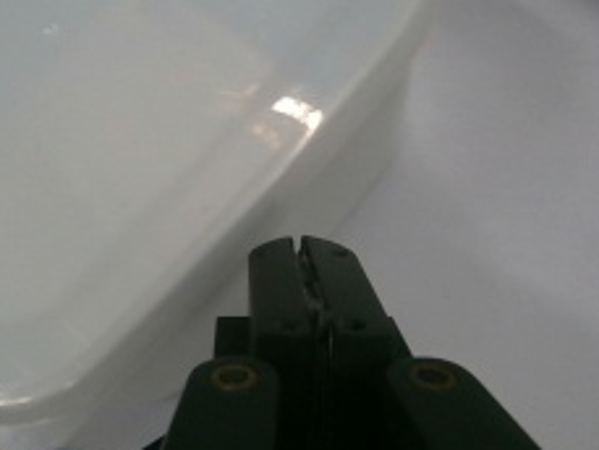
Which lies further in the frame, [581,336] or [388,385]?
[581,336]

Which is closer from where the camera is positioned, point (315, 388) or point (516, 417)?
point (315, 388)

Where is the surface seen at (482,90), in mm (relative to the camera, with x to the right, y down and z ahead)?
(50, -37, 164)

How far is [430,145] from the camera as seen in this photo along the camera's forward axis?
16.1cm

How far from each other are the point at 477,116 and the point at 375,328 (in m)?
0.101

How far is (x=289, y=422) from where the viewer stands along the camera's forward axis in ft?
0.255

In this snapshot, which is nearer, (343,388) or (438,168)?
(343,388)

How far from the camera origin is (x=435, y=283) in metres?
0.149

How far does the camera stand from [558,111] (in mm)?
160

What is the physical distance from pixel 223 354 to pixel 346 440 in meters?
0.023

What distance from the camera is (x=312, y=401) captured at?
79 millimetres

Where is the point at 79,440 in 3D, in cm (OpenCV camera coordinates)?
(-5.8, 5.7, 14.2)

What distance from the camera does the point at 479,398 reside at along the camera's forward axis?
69 mm

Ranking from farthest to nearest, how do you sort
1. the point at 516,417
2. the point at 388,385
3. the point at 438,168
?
the point at 438,168 → the point at 516,417 → the point at 388,385

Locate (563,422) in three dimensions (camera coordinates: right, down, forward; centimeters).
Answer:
(6.1, 4.6, 13.6)

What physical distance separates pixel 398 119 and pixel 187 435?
0.123 meters

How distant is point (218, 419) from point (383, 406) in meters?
0.023

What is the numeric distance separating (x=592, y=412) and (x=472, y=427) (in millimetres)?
90

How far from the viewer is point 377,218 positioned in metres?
0.156

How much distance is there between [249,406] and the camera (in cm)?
6.5

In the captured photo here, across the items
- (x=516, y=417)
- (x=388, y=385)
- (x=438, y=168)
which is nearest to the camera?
(x=388, y=385)

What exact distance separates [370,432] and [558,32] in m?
0.136

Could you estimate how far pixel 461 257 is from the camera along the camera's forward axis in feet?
0.493
